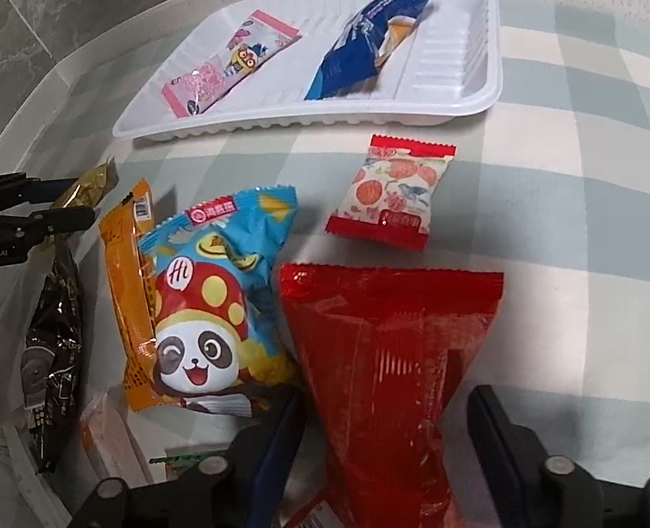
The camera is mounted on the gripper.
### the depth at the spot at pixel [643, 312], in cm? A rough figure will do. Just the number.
11

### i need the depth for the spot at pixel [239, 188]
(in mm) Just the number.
206

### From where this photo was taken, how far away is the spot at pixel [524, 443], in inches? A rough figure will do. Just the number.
3

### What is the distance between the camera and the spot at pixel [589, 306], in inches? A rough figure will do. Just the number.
5

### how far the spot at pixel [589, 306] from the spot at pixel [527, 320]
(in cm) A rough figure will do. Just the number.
3

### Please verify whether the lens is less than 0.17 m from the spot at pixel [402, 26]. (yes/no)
no

